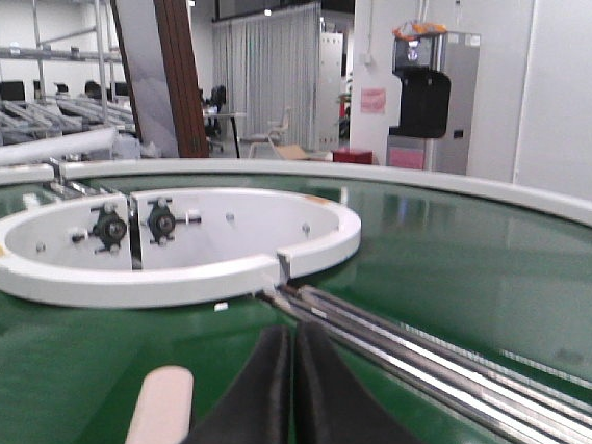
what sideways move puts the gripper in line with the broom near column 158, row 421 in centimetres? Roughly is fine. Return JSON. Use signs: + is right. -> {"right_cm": -8}
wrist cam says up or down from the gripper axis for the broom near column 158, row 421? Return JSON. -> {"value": "down"}
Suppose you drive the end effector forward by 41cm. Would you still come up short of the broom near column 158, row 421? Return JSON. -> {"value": false}
